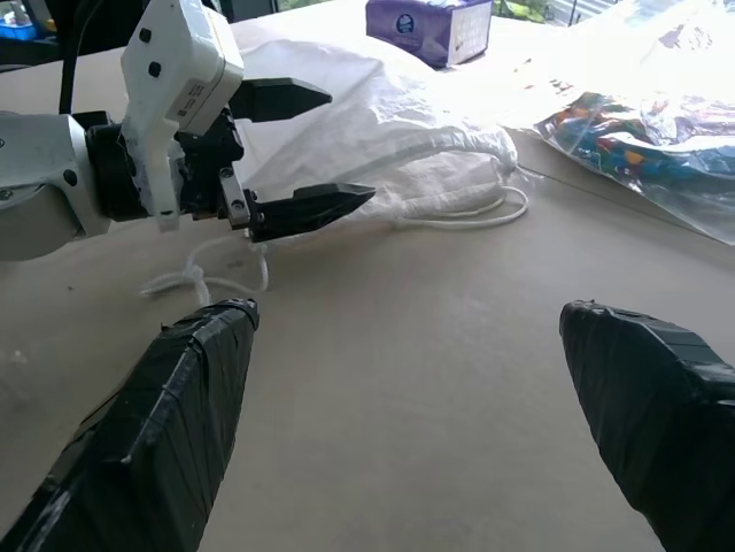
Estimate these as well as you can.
Q1. How far is pixel x=566, y=343 from me, looking through this camera?
a: 20 cm
b: 10 cm
A1. b

Q2. Estimate depth: pixel x=649, y=231.
a: 5 cm
b: 16 cm
c: 29 cm
d: 8 cm
A2. c

Q3. Determine whether pixel x=470, y=267 is located at a distance greater than 10 cm from the camera.
a: Yes
b: No
A3. a

Q4. Pixel x=711, y=447 — depth?
a: 9 cm
b: 3 cm
c: 4 cm
d: 6 cm
A4. d

